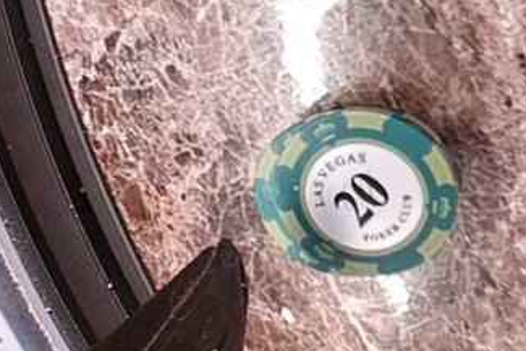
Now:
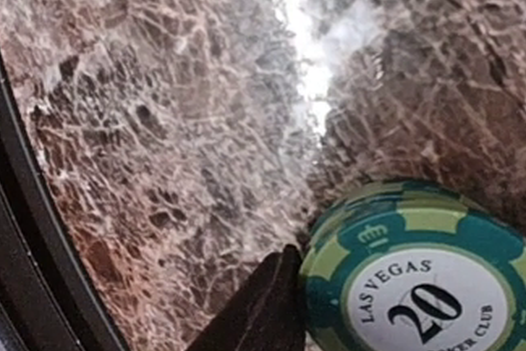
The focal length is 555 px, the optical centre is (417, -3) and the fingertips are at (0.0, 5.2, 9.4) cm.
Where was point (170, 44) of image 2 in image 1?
[192, 15]
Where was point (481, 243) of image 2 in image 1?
[401, 140]
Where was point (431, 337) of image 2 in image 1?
[366, 221]
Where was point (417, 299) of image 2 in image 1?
[355, 187]
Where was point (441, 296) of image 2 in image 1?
[373, 185]
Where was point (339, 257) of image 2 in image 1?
[300, 150]
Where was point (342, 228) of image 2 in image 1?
[303, 128]
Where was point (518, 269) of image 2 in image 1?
[429, 164]
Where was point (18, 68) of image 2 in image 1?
[69, 46]
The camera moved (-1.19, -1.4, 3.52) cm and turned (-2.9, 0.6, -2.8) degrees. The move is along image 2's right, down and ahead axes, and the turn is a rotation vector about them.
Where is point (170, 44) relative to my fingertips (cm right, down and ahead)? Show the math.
Same point in image 1: (192, 15)
Lens distortion: noticeable, but triangulation still works here
Without the rotation = (192, 15) rotated by (2.9, -0.6, 2.8) degrees = (185, -24)
Disparity in y = -24 - 44 = -68 px
Pixels from centre = -24 - (-3) = -21 px
Depth = (focal length × move down - pixels from centre × move ahead) / disparity = (555 × (-1.4) - (-21) × 3.52) / (-68) = (-777 - (-73.92)) / (-68) = -703.08 / (-68) = 10.3 cm
Right of the camera ≈ -4.9 cm
Down from the camera ≈ 0.9 cm
From the fingertips = (right, down, depth) - fingertips = (-4.9, 0.9, 10.3) - (0.0, 5.2, 9.4) = (-4.9, -4.3, 0.9) cm
If I closed now, would that point be between the fingertips? no
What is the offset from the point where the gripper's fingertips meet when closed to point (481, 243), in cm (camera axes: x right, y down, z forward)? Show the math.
Same point in image 1: (401, 140)
Lens distortion: too large to triangulate
Estimated depth ≈ 7.6 cm
Right of the camera ≈ 0.9 cm
Down from the camera ≈ 3.6 cm
From the fingertips = (right, down, depth) - fingertips = (0.9, 3.6, 7.6) - (0.0, 5.2, 9.4) = (0.9, -1.6, -1.8) cm
If I closed now, would that point be between the fingertips? no
